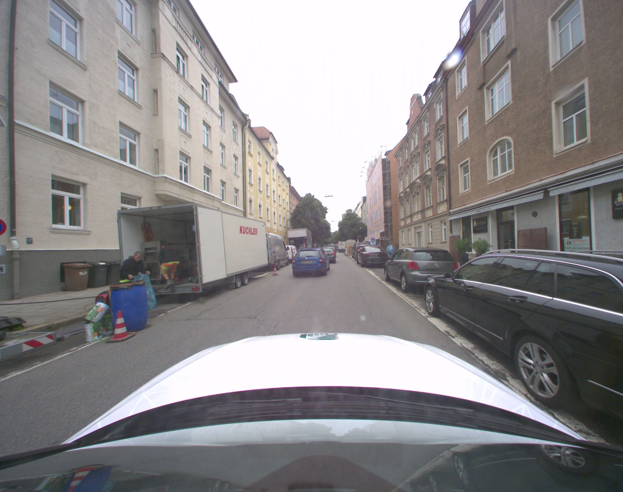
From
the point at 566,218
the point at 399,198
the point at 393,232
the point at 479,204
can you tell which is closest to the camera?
the point at 566,218

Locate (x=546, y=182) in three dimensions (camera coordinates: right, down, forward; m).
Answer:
(9.43, -2.50, 9.55)

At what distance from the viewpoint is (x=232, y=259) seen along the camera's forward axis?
28.4ft

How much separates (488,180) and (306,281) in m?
12.0

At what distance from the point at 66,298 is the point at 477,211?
19.6 metres

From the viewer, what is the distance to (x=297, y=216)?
48.4 metres

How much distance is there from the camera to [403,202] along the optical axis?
98.4ft

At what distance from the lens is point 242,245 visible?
378 inches

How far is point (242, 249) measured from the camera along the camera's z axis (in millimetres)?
9603

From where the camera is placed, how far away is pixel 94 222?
10400 mm

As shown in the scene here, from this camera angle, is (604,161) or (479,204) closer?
(604,161)

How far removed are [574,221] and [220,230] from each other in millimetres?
12683

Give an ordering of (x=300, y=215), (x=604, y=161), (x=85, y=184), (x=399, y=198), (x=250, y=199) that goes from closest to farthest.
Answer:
(x=604, y=161) < (x=85, y=184) < (x=250, y=199) < (x=399, y=198) < (x=300, y=215)

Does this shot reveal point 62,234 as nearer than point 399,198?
Yes

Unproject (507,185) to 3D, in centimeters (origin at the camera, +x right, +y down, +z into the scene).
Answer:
(978, -297, 1192)

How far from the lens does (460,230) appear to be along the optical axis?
16487 millimetres

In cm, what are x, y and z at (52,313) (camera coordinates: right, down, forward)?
(-678, 176, 601)

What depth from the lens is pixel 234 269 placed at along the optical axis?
876 cm

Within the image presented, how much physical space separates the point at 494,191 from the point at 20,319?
18.4 meters

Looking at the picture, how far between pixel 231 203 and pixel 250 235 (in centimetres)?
1494

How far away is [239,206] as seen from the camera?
85.0ft

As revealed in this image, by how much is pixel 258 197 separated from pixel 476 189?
83.0 feet
